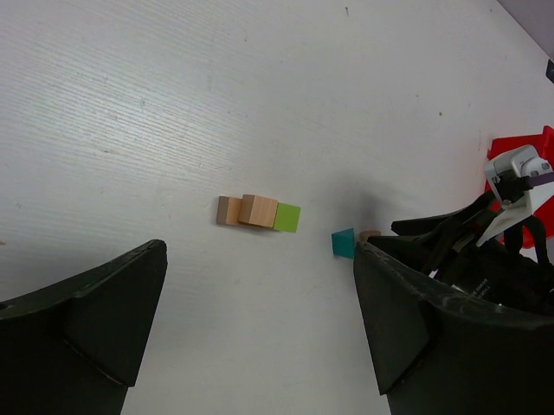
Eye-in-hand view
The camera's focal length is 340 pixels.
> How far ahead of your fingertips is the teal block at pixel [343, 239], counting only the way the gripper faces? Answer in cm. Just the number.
14.1
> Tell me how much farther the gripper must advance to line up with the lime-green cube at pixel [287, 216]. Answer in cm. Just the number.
11.2
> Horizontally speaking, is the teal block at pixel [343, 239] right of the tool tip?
yes
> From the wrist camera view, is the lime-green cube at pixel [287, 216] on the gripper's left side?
no
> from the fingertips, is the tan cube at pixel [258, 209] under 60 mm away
no
